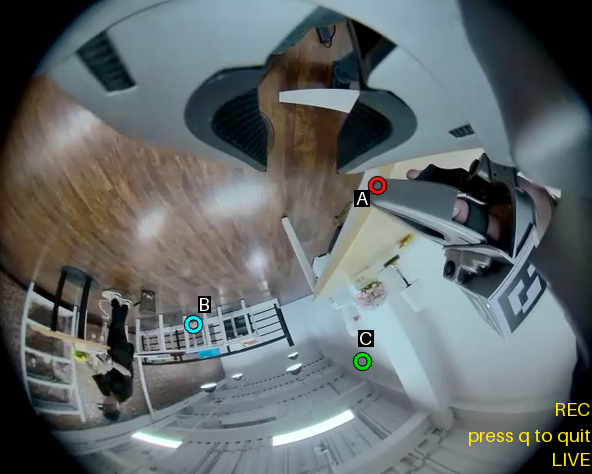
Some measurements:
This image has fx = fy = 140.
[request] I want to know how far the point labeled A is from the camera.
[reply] 11.6 cm.
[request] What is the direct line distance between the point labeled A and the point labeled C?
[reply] 413.0 cm.
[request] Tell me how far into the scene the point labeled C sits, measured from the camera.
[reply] 254.4 cm.
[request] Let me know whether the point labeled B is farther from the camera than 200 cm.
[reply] Yes.
